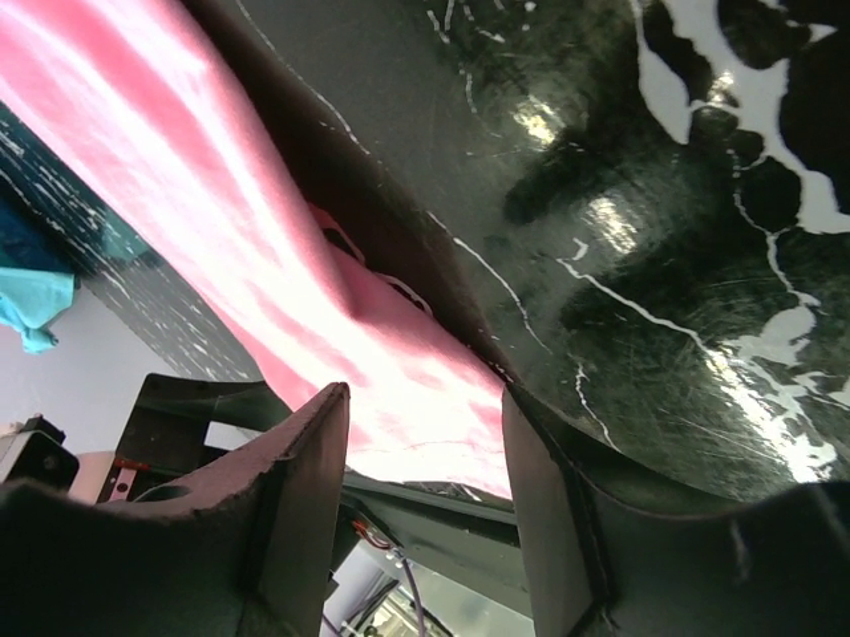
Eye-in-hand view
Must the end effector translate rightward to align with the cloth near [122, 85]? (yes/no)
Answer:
No.
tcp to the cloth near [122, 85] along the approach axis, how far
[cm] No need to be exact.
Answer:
9
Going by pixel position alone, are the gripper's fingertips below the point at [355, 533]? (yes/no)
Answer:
No.
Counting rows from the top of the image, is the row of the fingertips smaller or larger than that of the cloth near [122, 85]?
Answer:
Larger.
